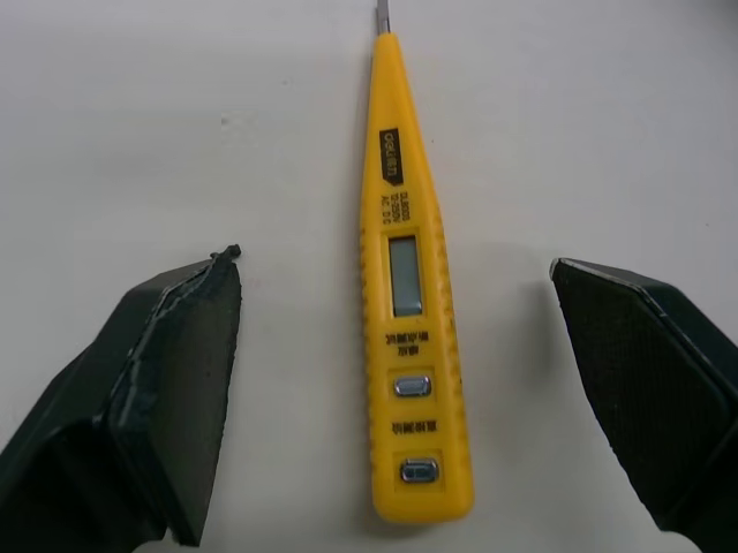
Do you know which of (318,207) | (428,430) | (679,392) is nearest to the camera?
(679,392)

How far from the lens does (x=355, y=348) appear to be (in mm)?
97

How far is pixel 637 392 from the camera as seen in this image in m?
0.069

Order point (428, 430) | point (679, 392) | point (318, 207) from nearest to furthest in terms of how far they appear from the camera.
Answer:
point (679, 392) → point (428, 430) → point (318, 207)

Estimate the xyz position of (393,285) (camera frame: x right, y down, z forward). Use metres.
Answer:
(0.006, 0.002, 0.097)

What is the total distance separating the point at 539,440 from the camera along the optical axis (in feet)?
0.297

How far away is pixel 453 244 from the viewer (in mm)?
106

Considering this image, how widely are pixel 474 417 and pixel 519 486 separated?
1.5 centimetres

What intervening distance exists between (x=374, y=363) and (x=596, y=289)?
0.044m

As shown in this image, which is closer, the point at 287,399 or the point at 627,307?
the point at 627,307

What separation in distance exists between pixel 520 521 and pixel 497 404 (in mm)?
22

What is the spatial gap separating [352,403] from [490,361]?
3.1 centimetres

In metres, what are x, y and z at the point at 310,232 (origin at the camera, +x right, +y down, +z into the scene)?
(-0.013, -0.010, 0.105)

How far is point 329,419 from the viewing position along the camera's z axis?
3.61 inches

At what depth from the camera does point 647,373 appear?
67 millimetres

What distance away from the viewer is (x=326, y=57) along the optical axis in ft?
0.398

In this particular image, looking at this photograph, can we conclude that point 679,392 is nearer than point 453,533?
Yes

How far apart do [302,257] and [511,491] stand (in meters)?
0.065

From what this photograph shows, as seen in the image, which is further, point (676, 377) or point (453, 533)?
point (453, 533)

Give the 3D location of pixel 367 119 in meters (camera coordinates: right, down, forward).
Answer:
(0.000, -0.040, 0.114)

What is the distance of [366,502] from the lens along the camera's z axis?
0.087 m

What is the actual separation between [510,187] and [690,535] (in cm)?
7.7

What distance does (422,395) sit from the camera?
0.284 feet
